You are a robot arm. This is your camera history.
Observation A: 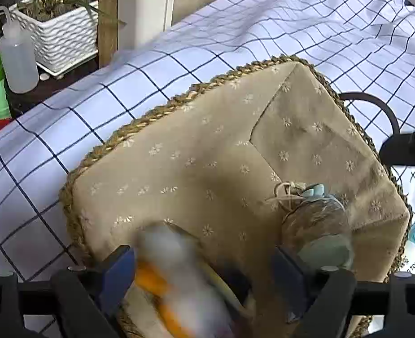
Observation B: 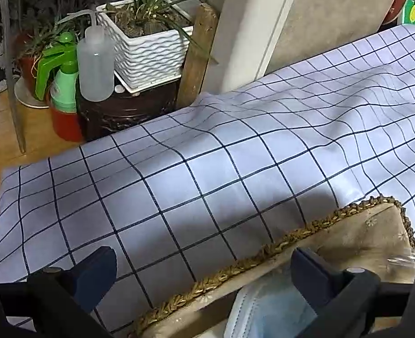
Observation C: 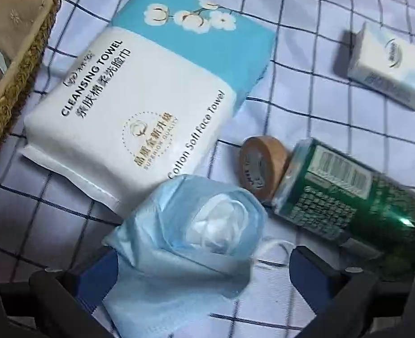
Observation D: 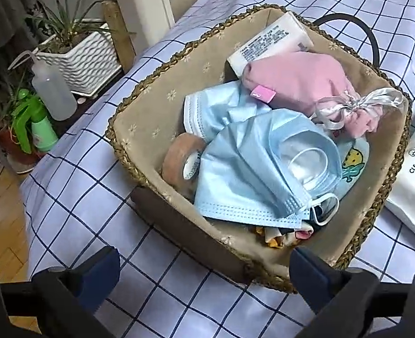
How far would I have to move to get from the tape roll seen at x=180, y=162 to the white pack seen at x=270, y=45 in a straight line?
13.0 cm
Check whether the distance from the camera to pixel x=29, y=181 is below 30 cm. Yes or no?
No
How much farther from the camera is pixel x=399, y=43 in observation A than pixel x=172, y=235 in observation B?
24.6 cm
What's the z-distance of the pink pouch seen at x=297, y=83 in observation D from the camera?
23.7 cm
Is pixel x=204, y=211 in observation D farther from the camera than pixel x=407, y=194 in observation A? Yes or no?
No
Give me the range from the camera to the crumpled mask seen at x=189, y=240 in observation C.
13.4 cm
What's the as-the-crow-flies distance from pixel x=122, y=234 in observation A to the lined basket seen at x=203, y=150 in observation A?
8.9 cm
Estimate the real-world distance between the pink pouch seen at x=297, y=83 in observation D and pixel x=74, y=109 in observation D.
53.3 cm
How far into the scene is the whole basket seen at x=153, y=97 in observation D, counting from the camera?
24.5 cm
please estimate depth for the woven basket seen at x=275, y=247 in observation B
18.0 cm
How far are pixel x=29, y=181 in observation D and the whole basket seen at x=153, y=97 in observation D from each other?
27.0 cm
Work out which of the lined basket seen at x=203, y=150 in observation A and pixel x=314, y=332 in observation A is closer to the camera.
Pixel x=314, y=332 in observation A
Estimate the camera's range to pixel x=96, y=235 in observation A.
15.1 cm
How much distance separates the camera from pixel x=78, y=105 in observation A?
28.6 cm
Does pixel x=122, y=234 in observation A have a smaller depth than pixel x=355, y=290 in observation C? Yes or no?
No
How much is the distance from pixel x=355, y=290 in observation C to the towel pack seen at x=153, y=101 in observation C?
13.6 cm
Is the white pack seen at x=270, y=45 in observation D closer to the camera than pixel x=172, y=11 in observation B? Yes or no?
Yes
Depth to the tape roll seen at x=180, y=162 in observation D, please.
24.1 cm
